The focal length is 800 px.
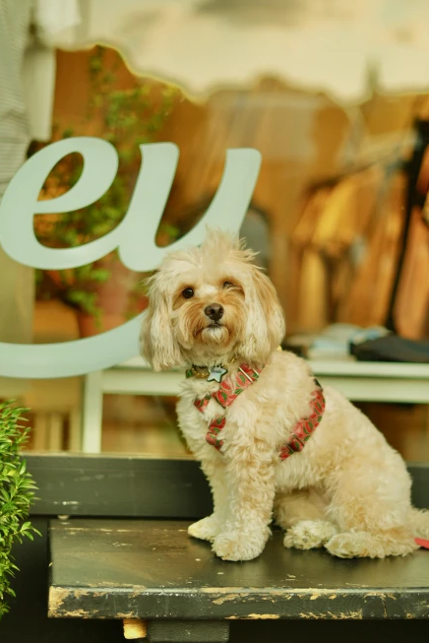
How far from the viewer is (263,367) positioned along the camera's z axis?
7.86ft

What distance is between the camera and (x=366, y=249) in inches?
136

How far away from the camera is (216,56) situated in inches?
127

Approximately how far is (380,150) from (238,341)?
149 centimetres

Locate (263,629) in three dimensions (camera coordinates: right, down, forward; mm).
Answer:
(173, 1093, 2819)

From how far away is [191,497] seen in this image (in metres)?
2.91

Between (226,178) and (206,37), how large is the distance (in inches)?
23.6

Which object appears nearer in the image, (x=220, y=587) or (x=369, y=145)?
(x=220, y=587)

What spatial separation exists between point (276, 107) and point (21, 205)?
3.68 ft

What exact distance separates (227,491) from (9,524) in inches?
27.4

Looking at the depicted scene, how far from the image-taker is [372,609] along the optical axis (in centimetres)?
211

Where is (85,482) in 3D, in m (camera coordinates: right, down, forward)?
(-0.47, 0.59, 2.88)

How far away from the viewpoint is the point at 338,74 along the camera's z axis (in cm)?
335

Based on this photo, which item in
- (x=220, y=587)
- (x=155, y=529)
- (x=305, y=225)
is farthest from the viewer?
(x=305, y=225)

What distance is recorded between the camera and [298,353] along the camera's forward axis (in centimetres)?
328

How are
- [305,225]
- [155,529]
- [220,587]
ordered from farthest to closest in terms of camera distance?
[305,225], [155,529], [220,587]

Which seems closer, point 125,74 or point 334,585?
point 334,585

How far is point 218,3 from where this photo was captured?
3198 mm

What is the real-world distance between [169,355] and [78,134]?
1148 mm

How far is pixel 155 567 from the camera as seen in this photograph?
7.29 feet

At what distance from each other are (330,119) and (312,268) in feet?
2.06

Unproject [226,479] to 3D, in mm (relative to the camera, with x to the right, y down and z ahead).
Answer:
(37, 479, 2423)
